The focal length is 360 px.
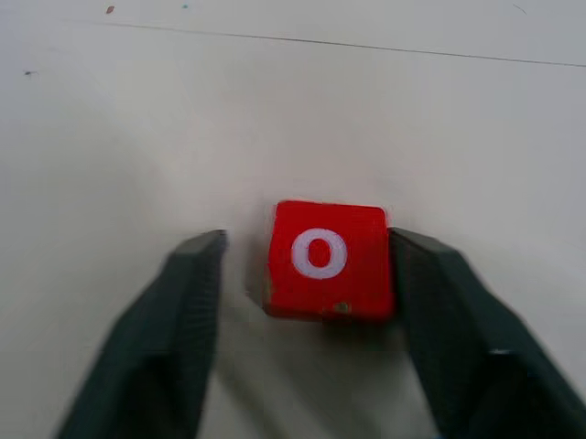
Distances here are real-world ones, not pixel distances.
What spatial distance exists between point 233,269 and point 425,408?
0.059 meters

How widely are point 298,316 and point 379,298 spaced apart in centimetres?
2.1

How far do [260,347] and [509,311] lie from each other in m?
0.058

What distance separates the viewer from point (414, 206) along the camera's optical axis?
0.368ft

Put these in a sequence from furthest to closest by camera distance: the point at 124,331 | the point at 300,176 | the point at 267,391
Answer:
the point at 300,176 → the point at 267,391 → the point at 124,331

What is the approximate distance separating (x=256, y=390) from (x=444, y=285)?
0.168 ft

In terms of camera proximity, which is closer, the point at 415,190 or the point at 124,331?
the point at 124,331

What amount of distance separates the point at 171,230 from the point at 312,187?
0.047m

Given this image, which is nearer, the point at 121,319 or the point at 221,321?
the point at 121,319

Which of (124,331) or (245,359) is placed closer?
(124,331)

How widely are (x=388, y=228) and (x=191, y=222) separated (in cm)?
6.0

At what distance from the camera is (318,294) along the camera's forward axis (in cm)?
8.9

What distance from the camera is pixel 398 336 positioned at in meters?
0.094

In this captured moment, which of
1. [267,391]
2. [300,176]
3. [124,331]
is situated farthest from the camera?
[300,176]

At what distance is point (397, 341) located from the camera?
0.093 meters

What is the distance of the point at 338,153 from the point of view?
0.128 meters

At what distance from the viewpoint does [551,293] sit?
9.8 centimetres

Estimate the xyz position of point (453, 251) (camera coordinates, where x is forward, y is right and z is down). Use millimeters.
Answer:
(81, 37, 7)

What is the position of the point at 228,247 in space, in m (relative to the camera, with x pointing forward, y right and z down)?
(0.107, -0.017, 0.008)

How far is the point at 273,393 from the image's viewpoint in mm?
88

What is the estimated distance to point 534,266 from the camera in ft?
0.335

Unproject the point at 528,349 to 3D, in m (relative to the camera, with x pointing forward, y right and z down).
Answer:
(0.063, 0.042, 0.023)

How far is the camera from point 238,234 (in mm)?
109
